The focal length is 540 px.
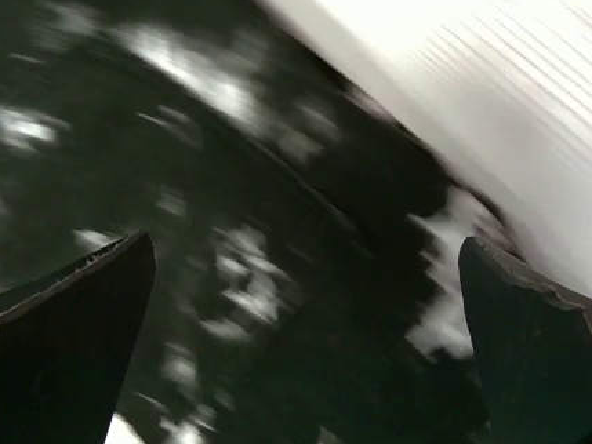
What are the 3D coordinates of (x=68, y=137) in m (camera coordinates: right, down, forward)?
(-0.100, -0.038, 0.242)

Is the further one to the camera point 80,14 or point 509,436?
point 80,14

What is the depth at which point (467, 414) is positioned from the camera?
210 millimetres

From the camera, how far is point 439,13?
7.96 inches

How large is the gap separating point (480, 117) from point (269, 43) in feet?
0.290

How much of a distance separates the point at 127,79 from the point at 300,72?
7.3 cm

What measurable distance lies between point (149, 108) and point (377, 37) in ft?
0.320

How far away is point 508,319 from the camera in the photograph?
0.370 feet

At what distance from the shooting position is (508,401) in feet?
0.371

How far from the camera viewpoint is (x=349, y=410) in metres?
0.227

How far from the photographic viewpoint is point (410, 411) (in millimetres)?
219

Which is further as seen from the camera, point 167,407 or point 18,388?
point 167,407

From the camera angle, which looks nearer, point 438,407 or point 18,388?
point 18,388

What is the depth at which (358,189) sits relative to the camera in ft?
0.682

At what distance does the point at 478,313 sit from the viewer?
135 millimetres

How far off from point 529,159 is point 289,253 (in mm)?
102

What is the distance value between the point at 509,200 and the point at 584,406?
0.144 meters

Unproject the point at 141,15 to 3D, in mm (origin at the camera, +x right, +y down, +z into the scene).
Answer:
(-63, -84, 219)

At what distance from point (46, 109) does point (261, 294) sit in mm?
127

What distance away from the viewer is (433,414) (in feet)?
0.707

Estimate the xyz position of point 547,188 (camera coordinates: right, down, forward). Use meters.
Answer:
(0.099, -0.013, 0.207)
